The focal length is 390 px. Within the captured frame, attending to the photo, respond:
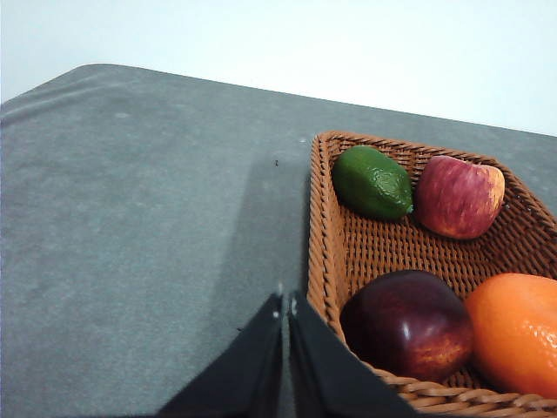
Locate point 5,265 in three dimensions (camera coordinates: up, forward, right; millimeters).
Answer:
(-39, 274, -196)

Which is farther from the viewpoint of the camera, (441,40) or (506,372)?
(441,40)

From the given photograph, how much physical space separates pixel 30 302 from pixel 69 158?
0.202 meters

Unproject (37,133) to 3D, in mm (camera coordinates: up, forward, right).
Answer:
(84, 444, -281)

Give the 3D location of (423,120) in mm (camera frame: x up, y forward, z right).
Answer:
(157, 710, 239)

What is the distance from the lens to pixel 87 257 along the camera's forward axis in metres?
0.293

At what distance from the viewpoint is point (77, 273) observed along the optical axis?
0.910 ft

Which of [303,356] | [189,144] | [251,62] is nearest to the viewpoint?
[303,356]

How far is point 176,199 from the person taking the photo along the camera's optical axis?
0.375 m

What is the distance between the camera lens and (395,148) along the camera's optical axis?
1.334 feet

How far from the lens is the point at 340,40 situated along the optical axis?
26.13 inches

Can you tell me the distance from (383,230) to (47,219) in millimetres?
285

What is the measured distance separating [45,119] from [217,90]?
0.280 m

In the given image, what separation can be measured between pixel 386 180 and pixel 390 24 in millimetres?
413

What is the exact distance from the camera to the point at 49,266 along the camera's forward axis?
0.918ft

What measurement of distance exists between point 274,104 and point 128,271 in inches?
17.33

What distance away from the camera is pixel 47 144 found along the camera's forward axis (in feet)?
1.395

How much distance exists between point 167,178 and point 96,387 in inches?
9.09

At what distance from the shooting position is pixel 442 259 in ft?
1.112

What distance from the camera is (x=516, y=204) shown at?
13.89 inches

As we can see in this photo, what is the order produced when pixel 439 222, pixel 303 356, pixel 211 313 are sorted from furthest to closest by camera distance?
pixel 439 222 > pixel 211 313 > pixel 303 356

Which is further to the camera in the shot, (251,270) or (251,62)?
(251,62)
